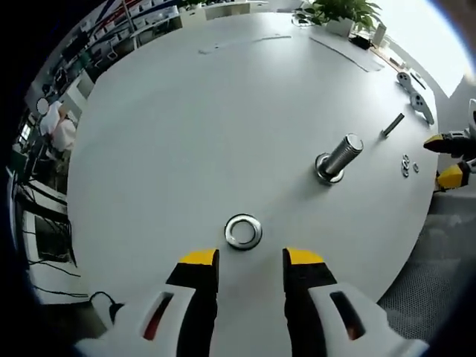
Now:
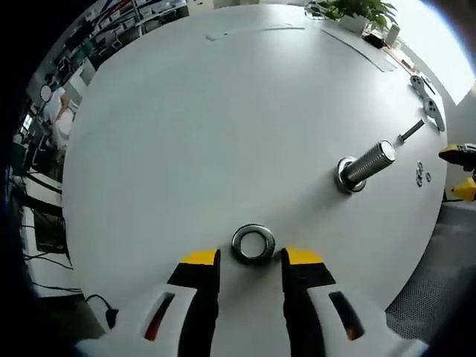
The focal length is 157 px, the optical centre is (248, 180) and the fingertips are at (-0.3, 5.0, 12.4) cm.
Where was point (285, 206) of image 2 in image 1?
[271, 198]
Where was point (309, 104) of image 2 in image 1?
[293, 109]
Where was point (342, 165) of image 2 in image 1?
[320, 160]
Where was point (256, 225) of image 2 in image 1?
[245, 215]
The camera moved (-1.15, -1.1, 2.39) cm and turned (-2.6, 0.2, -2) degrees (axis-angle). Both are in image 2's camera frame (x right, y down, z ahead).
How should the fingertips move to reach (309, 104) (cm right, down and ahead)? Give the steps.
In image 1: (293, 109)
Lens distortion: too large to triangulate
Depth: about 17.2 cm
Right of the camera: about 7.7 cm
Down from the camera: about -9.6 cm
Offset = (right, down, depth) - fingertips = (7.7, -9.6, 17.2) - (-0.3, 5.0, 12.4) = (8.0, -14.6, 4.8) cm
Would closing now pinch that exact spot? no
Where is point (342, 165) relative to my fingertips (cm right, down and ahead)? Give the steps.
In image 1: (320, 160)
Lens distortion: too large to triangulate
Depth: about 13.3 cm
Right of the camera: about 9.1 cm
Down from the camera: about -1.5 cm
Offset = (right, down, depth) - fingertips = (9.1, -1.5, 13.3) - (-0.3, 5.0, 12.4) = (9.4, -6.5, 0.9) cm
Would closing now pinch that exact spot? no
